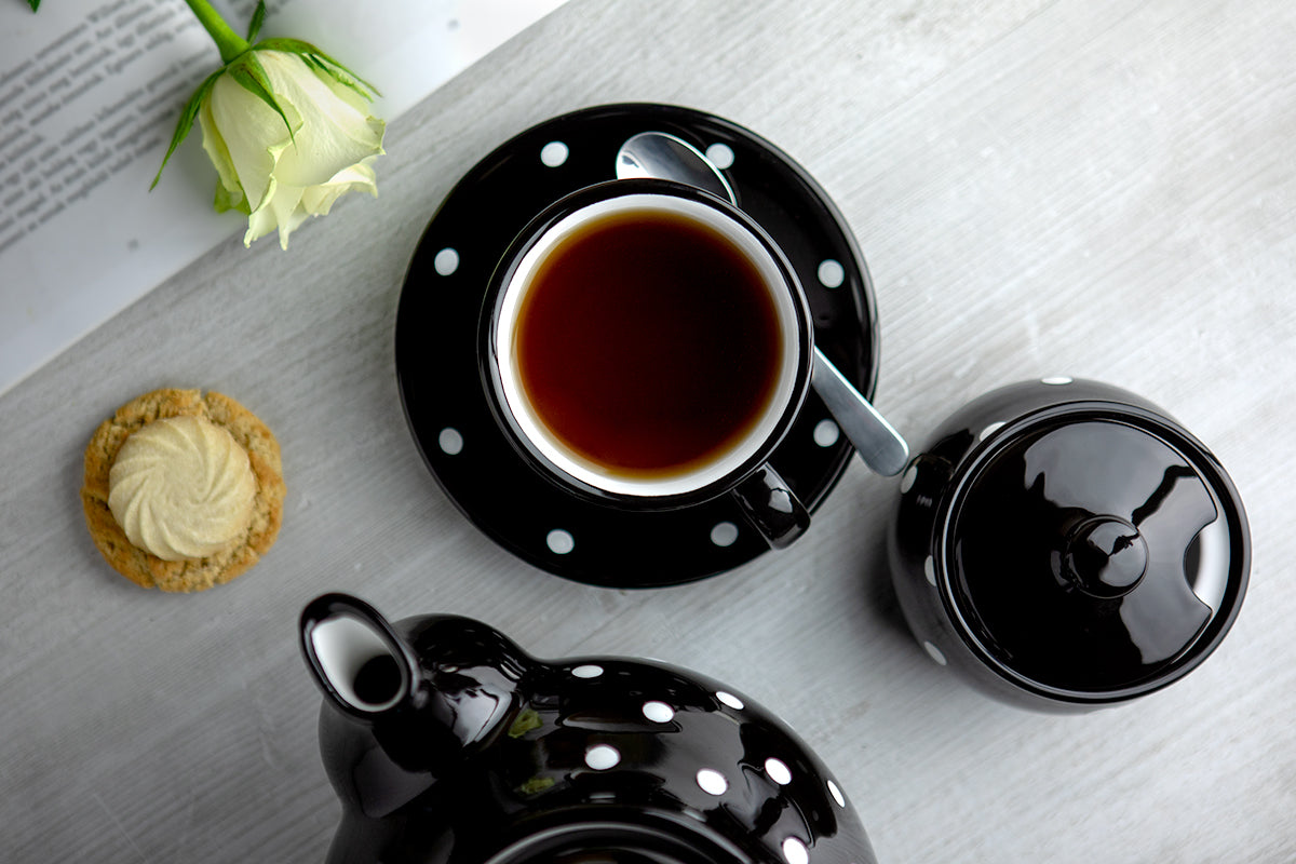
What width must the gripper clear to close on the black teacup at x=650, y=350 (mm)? about 98 millimeters
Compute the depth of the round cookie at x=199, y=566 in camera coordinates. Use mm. about 379 millimeters
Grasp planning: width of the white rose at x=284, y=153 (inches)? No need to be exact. about 2 inches
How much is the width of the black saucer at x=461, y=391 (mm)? about 154 millimeters
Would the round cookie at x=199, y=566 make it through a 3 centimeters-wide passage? nope
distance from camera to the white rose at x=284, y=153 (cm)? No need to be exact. about 35 centimeters
